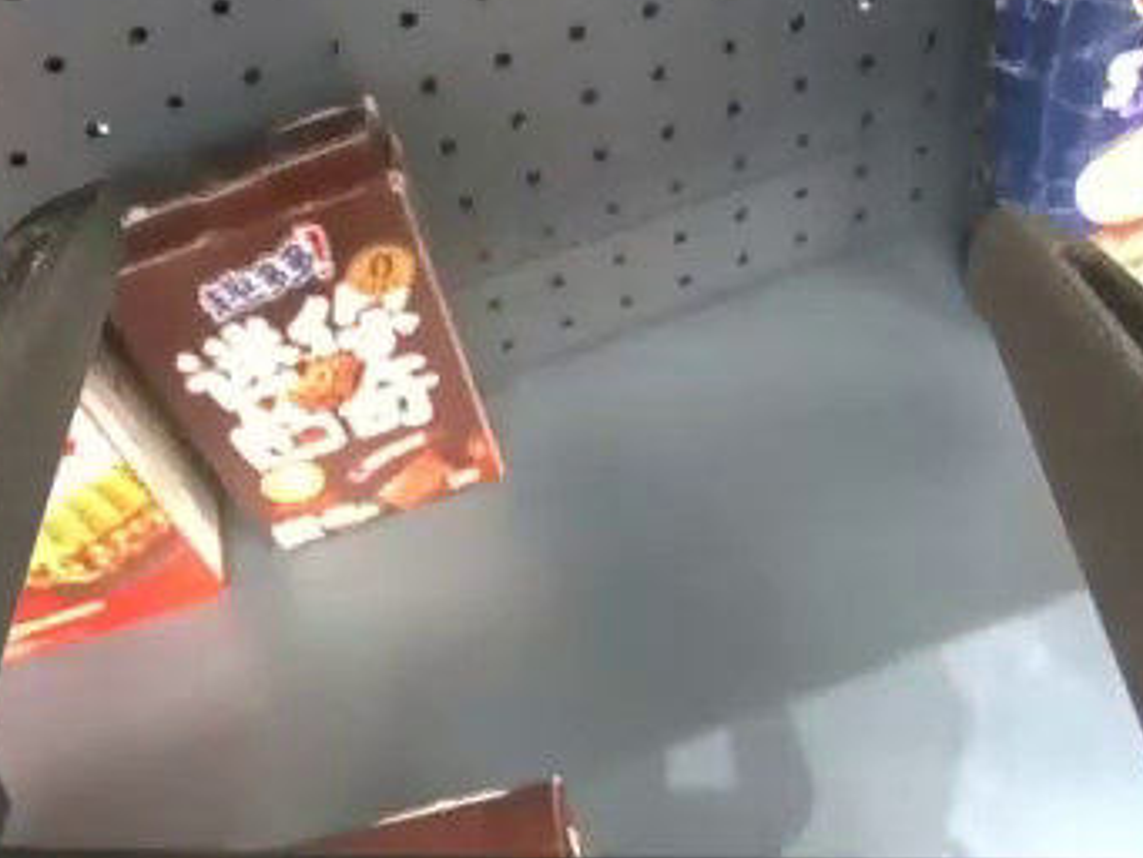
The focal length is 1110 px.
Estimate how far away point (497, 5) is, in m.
0.335
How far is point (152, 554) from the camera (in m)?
0.376
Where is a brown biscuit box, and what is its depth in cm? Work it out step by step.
Position in the image: (283, 320)
Opposite edges: (149, 382), (438, 286)
Span in pixels = √((438 - 149)² + (382 - 286)²) = 305 px
Physical span ≈ 9.3 cm
Depth = focal length · physical span / span in pixels = 1110 · 9.3 / 305 = 33.8 cm
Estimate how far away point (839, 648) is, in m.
0.339
